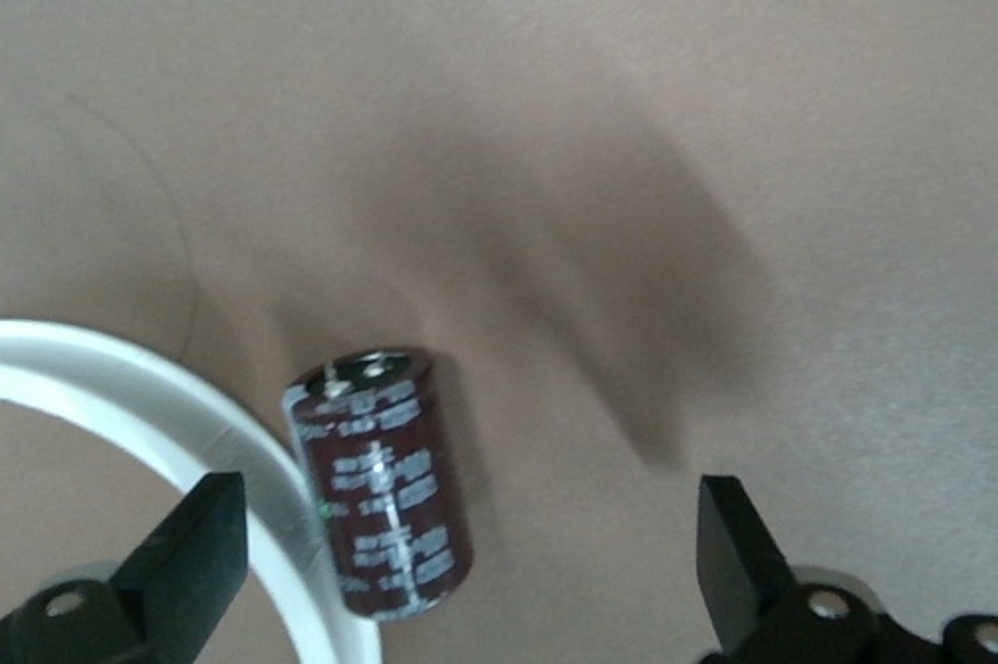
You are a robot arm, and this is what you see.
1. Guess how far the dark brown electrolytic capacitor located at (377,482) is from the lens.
14.2 centimetres
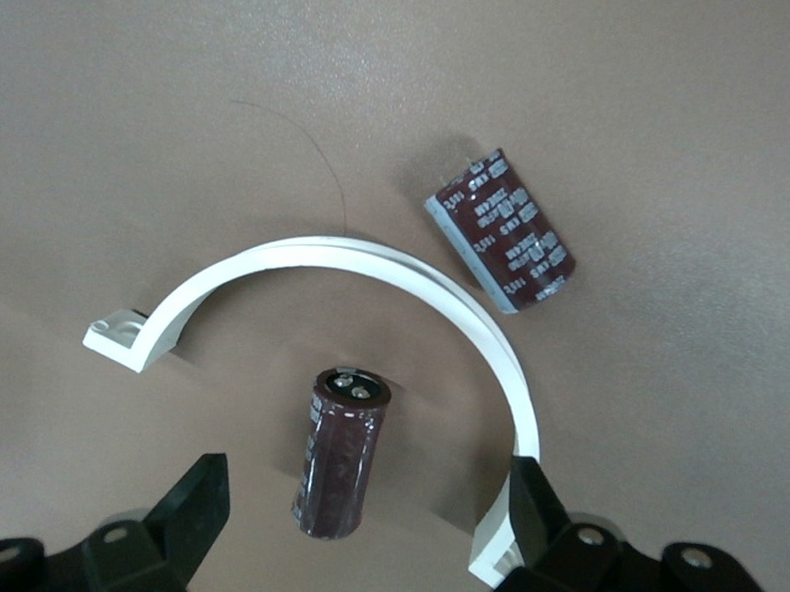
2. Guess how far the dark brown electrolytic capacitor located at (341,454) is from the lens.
17.5 centimetres
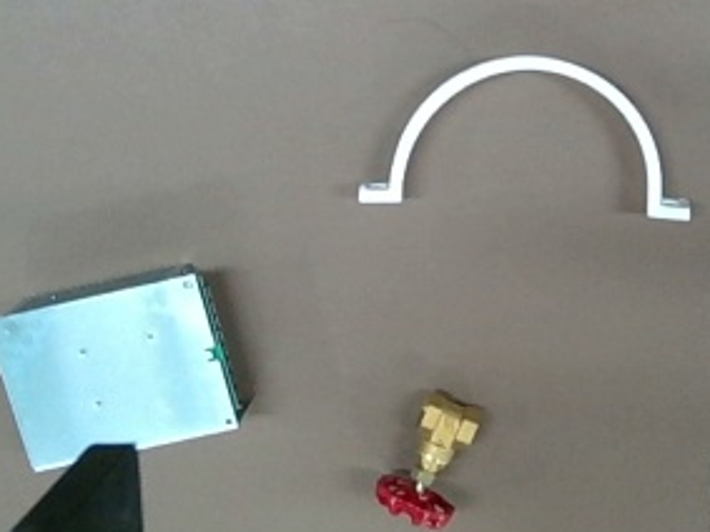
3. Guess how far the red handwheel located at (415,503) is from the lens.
59.5 centimetres
